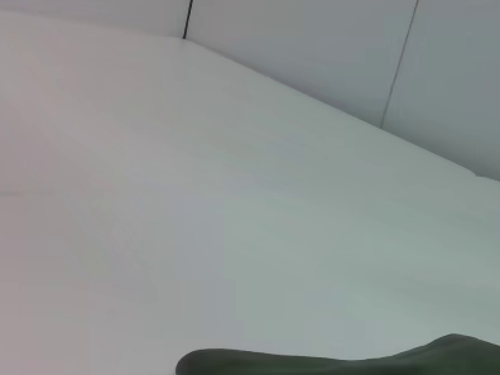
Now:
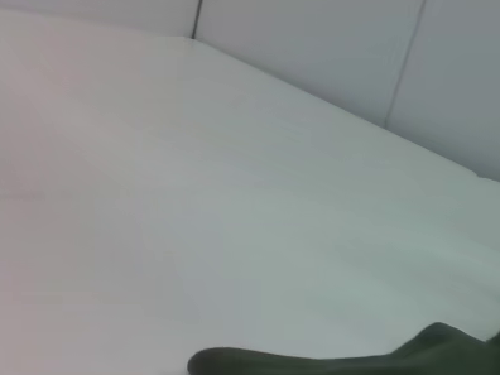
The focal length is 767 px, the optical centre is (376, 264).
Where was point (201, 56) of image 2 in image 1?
[193, 56]
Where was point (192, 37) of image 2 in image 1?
[184, 37]
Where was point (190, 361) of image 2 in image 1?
[179, 363]
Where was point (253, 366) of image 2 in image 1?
[246, 368]
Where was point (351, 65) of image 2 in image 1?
[346, 64]
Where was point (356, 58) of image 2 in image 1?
[351, 58]
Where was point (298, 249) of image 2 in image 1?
[294, 247]
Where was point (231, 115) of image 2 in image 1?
[224, 114]
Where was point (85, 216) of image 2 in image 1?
[69, 212]
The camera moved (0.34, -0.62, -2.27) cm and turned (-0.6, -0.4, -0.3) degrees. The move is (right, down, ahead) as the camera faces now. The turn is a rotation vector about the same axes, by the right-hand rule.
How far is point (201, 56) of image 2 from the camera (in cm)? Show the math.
In image 1: (193, 56)
Lens distortion: small
With the camera's turn undone = (193, 56) rotated by (0.6, 0.4, 0.3) degrees = (199, 47)
Disparity in y = 47 - 56 = -9 px, too small to triangulate
Depth by eye ≈ 115.8 cm
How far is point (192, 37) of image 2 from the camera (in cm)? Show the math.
In image 1: (184, 37)
Lens distortion: small
With the camera's turn undone = (184, 37) rotated by (0.6, 0.4, 0.3) degrees = (190, 28)
Disparity in y = 28 - 37 = -9 px, too small to triangulate
Depth by eye ≈ 127.8 cm
